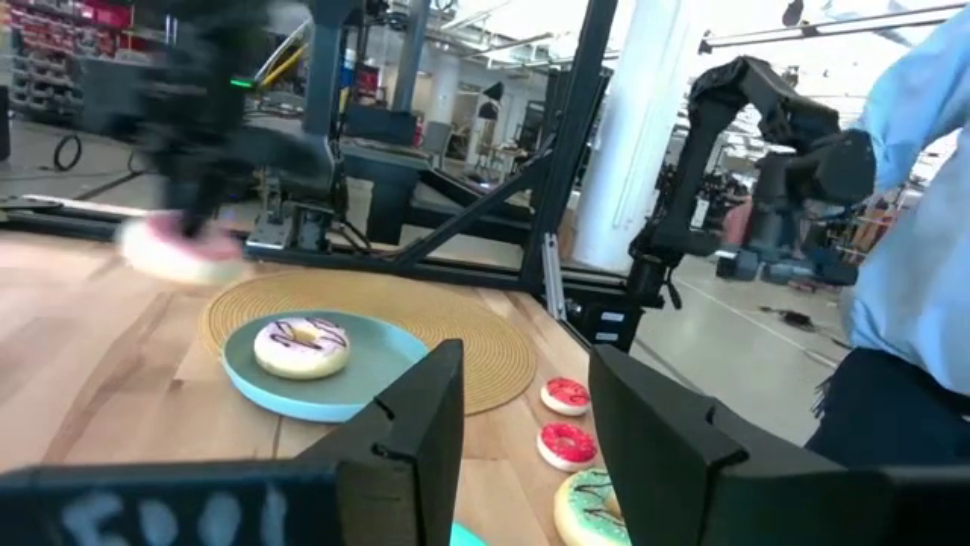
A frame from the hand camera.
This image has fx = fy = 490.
[request] A scan reads the image's pixels row by row starting from the top. Which does it reach first, the white-purple donut @ column 300, row 348 or the pink donut @ column 567, row 446?
[reply] the white-purple donut
[request] Would a gripper starting at the left edge of the image have less or more risk of hitting the white-purple donut @ column 300, row 348 than one at the right edge?
[reply] more
[request] If this photo were flipped vertically, top to bottom, would the white-purple donut @ column 300, row 348 be on the right or left side of the pink donut @ column 567, row 446?
[reply] left
